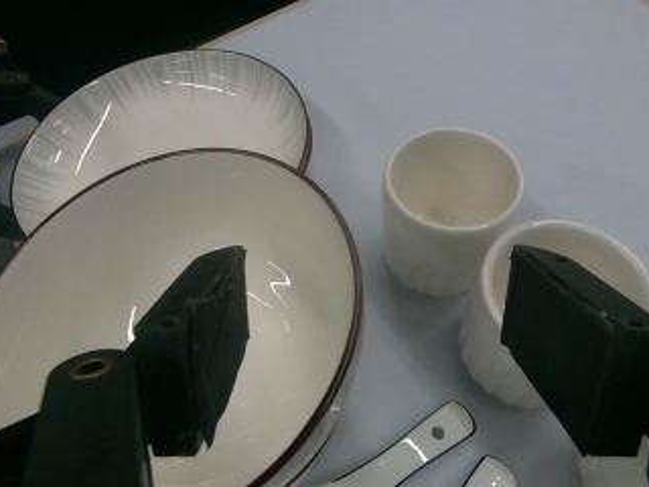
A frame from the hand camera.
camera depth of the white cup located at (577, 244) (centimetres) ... 17.8
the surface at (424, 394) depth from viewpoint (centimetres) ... 21.3
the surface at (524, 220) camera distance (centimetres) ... 25.9
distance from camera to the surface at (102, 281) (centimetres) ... 16.9
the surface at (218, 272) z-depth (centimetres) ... 8.7
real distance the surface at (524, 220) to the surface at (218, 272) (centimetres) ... 22.3
